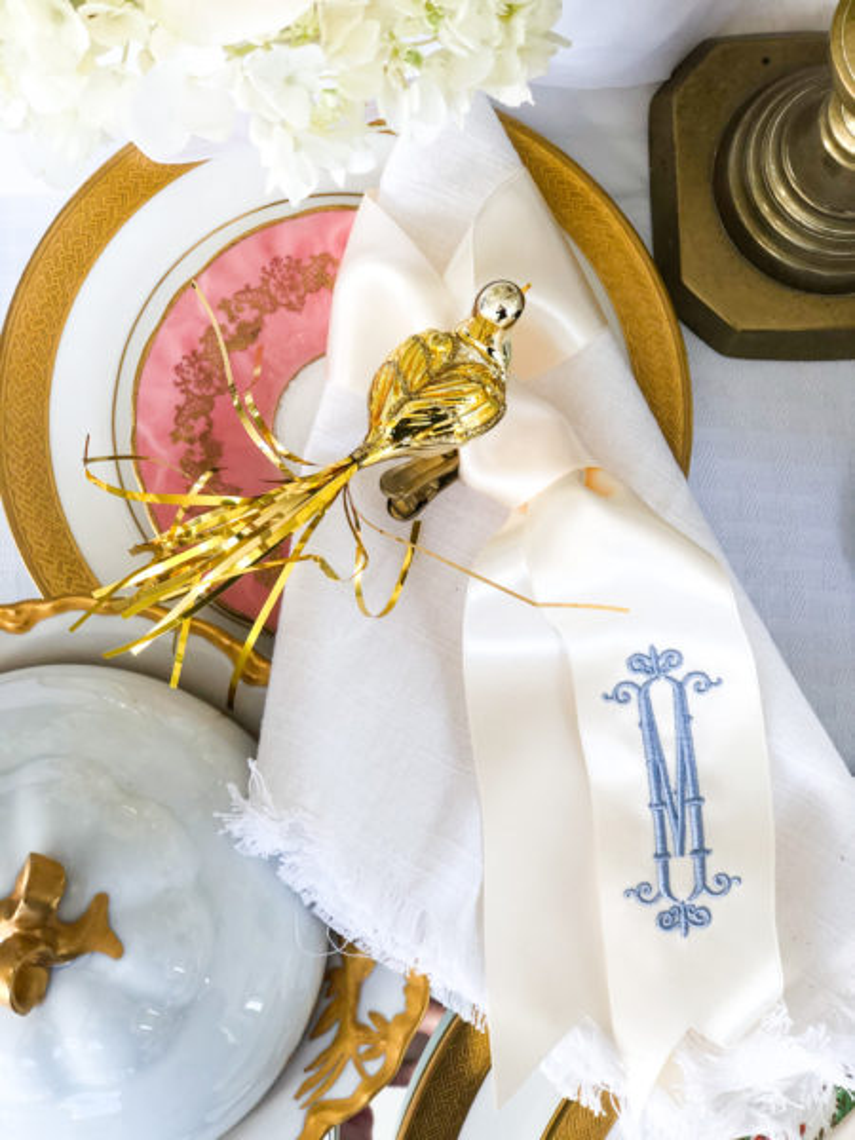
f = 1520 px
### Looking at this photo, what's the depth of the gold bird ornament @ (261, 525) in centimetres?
The camera is 51.3cm from the gold bird ornament @ (261, 525).

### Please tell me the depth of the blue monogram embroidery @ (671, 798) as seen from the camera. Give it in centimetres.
It's 56.3cm away.

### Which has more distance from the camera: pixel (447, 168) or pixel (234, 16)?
Probably pixel (447, 168).

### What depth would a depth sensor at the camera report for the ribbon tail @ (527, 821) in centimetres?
It's roughly 56.3cm from the lens.

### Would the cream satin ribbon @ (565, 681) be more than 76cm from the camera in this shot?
No.

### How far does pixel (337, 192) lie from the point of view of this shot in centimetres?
Close to 61.2cm.

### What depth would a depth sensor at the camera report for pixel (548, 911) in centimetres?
Close to 56.0cm.

